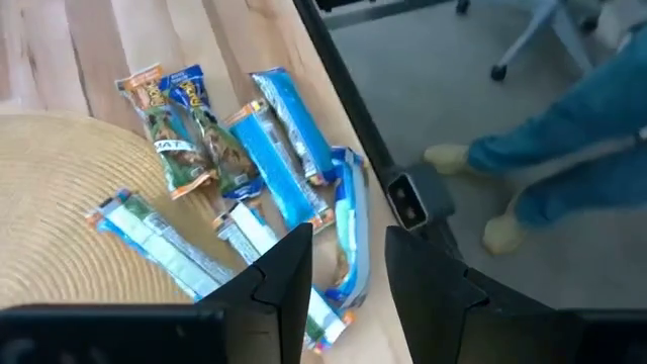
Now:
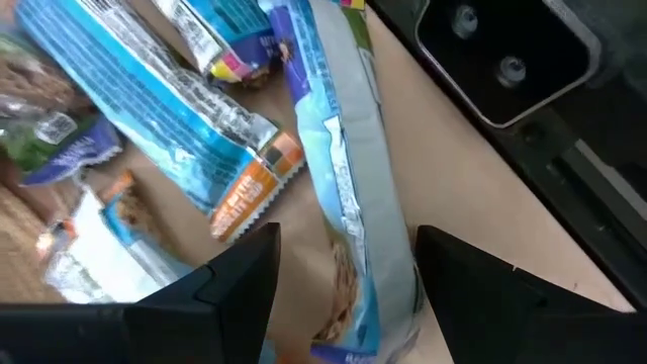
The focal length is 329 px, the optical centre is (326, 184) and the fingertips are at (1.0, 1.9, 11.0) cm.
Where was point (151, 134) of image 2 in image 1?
[280, 193]
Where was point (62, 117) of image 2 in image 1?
[244, 175]
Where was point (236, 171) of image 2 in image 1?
[307, 217]
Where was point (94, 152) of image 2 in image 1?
[250, 191]
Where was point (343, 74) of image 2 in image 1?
[357, 194]
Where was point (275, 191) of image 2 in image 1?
[320, 229]
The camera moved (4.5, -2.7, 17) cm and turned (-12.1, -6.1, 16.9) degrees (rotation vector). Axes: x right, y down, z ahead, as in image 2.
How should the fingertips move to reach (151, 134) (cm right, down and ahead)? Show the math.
Match in image 1: (280, 193)
Lens distortion: small
Corrected for the turn = (280, 193) rotated by (12.1, 6.1, -16.9) degrees = (309, 132)
Parallax in x = 309 − 151 = 158 px
Pixels from centre = 309 − 326 = -17 px
Depth = (focal length × move right − pixels from centre × move ahead) ÷ parallax = (329 × 4.5 − (-17) × 17) ÷ 158 = (1480.5 − (-289)) ÷ 158 = 1769.5 ÷ 158 = 11.2 cm
Right of the camera = (x − centre x) × depth ÷ focal length = (151 − 326) × 11.2 ÷ 329 = -6.0 cm
Down from the camera = (y − centre y) × depth ÷ focal length = (134 − 184) × 11.2 ÷ 329 = -1.7 cm
From the fingertips = (right, down, depth) − fingertips = (-6.0, -1.7, 11.2) − (1.0, 1.9, 11.0) = (-7.0, -3.6, 0.2) cm
Is that point where the fingertips would close? no
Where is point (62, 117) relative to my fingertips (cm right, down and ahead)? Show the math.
Match in image 1: (244, 175)
Lens distortion: small
Corrected for the turn = (244, 175) rotated by (12.1, 6.1, -16.9) degrees = (269, 125)
Parallax in x = 269 − 62 = 207 px
Pixels from centre = 269 − 326 = -57 px
Depth = (focal length × move right − pixels from centre × move ahead) ÷ parallax = (329 × 4.5 − (-57) × 17) ÷ 207 = (1480.5 − (-969)) ÷ 207 = 2449.5 ÷ 207 = 11.8 cm
Right of the camera = (x − centre x) × depth ÷ focal length = (62 − 326) × 11.8 ÷ 329 = -9.5 cm
Down from the camera = (y − centre y) × depth ÷ focal length = (117 − 184) × 11.8 ÷ 329 = -2.4 cm
From the fingertips = (right, down, depth) − fingertips = (-9.5, -2.4, 11.8) − (1.0, 1.9, 11.0) = (-10.5, -4.3, 0.8) cm
Is that point where the fingertips would close? no
